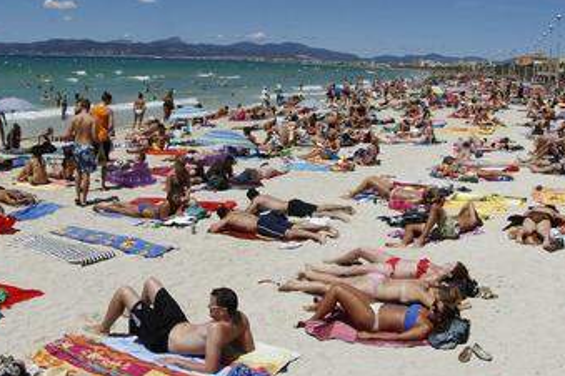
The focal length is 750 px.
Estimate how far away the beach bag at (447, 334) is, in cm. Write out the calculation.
Opposite edges: (431, 347), (470, 321)
Real span ≈ 38.2 cm
Span in the image = sqrt((470 - 431)^2 + (347 - 321)^2) = 47 px
Depth = focal length * real span / span in the image = 750 * 38.2 / 47 = 609.6 cm
